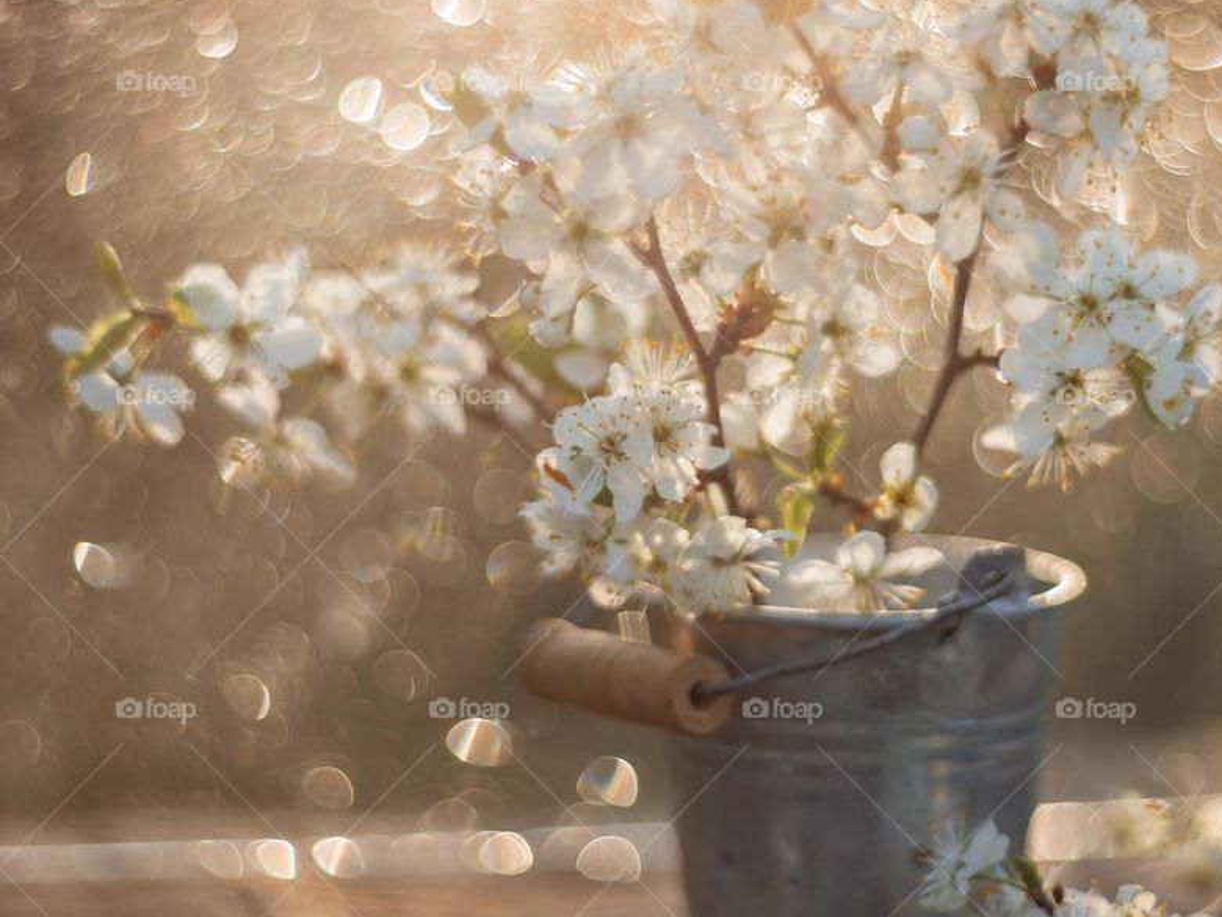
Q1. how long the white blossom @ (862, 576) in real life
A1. 1.0 in

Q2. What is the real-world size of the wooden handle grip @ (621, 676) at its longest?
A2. 1.4 in

